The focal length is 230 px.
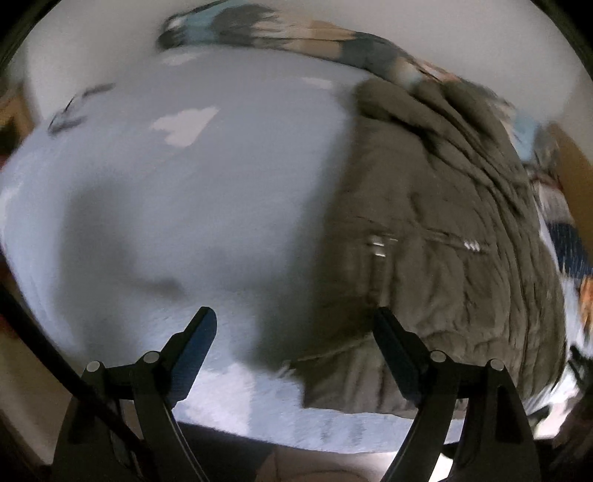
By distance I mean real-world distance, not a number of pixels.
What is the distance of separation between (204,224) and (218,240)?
0.067 feet

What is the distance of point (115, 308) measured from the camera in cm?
13.1

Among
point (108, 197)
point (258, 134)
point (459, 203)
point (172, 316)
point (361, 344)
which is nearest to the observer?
point (361, 344)

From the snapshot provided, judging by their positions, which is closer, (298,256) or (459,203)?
(298,256)

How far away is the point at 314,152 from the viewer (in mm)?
249

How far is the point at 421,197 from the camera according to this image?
0.640 feet

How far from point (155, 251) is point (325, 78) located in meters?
0.508

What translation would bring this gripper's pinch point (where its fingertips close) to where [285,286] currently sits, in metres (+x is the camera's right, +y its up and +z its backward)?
(-0.006, 0.007, -0.038)

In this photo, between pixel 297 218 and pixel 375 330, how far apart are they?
0.124m

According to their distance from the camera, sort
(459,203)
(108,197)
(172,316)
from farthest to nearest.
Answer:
(459,203) > (108,197) > (172,316)

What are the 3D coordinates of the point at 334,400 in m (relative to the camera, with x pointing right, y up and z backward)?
(0.021, -0.079, -0.099)

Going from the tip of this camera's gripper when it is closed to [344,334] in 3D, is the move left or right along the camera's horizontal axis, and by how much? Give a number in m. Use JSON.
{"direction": "right", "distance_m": 0.028}

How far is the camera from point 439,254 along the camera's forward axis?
6.45 inches

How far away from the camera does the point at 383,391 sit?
0.103 metres

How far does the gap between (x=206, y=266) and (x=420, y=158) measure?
0.869 feet

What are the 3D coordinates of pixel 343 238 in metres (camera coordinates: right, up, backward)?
(0.033, 0.007, -0.152)

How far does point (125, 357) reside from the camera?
4.60 inches

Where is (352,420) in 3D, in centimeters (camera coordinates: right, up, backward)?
(4.3, -12.6, -12.9)

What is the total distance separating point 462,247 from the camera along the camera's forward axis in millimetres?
177

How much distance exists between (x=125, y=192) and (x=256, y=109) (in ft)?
0.684

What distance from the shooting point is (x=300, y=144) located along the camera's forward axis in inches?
9.94

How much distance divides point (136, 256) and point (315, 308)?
148 millimetres

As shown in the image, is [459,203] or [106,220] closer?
[106,220]

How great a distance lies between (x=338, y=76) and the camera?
44.8cm

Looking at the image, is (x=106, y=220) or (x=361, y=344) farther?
(x=106, y=220)

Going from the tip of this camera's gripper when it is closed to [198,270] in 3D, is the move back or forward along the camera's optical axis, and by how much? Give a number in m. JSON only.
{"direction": "forward", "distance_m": 0.030}

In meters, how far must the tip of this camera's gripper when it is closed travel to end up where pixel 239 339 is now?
0.047
